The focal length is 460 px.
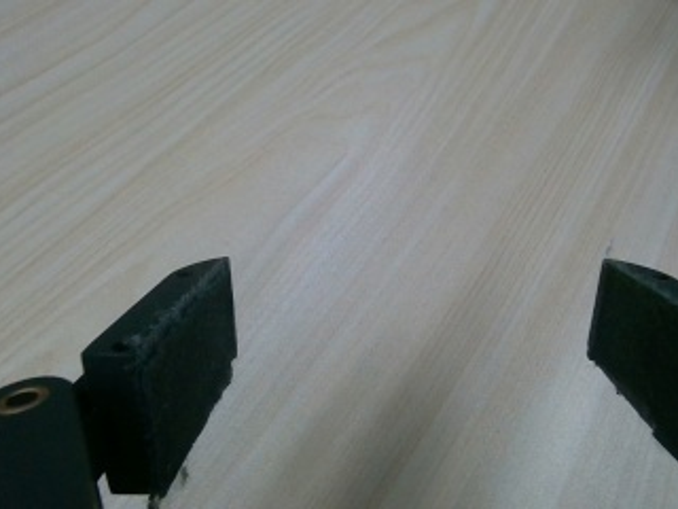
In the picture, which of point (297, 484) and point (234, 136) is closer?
point (297, 484)

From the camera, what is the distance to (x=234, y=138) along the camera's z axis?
19.4 cm

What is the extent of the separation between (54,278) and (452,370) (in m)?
0.138

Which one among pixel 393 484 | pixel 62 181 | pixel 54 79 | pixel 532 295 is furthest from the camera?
pixel 54 79

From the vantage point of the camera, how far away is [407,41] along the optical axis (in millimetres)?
225

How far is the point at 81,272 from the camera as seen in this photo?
16.6 centimetres

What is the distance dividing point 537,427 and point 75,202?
18.1cm

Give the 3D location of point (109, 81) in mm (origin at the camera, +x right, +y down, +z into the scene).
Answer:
(-102, -77, 212)

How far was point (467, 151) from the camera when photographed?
0.623 feet

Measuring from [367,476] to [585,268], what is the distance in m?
0.106

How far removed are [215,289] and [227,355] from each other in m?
0.015

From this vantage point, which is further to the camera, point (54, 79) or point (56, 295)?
point (54, 79)

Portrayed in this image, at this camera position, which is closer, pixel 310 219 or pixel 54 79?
pixel 310 219

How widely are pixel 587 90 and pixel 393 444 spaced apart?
0.599 feet

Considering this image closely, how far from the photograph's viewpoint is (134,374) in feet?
0.213

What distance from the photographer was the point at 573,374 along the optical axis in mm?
144

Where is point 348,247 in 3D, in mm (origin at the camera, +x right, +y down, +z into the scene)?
(4, -3, 168)

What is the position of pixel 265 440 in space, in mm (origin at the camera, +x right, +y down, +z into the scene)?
(-21, 55, 138)

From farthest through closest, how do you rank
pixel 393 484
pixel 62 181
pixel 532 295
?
1. pixel 62 181
2. pixel 532 295
3. pixel 393 484

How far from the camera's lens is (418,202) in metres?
0.178

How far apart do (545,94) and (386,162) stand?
0.087m

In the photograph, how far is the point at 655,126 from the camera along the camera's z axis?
19.7 cm

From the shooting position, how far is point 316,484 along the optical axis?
132 millimetres
